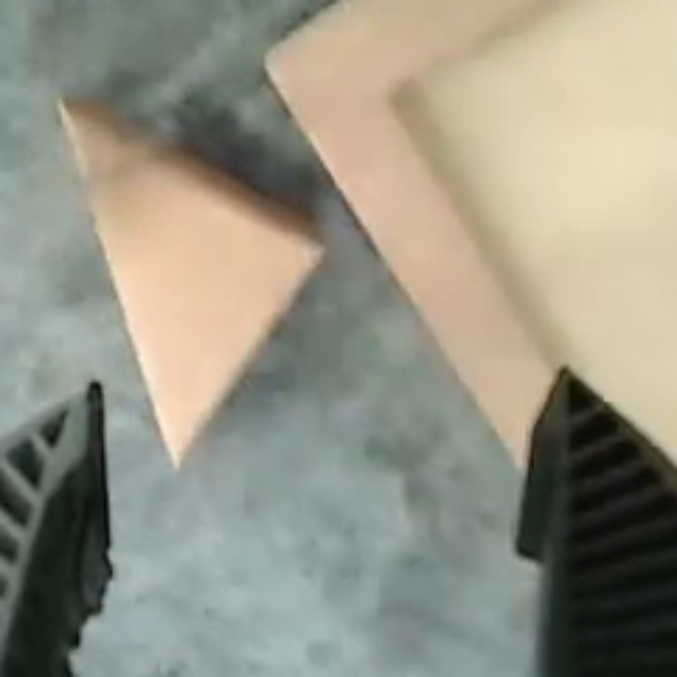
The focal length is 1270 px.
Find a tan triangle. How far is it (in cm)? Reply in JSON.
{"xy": [189, 268], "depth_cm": 14.6}
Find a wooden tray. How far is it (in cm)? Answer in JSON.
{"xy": [363, 130], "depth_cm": 14.4}
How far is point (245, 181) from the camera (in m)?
0.151
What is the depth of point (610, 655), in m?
0.089
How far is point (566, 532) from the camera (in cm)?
10.3
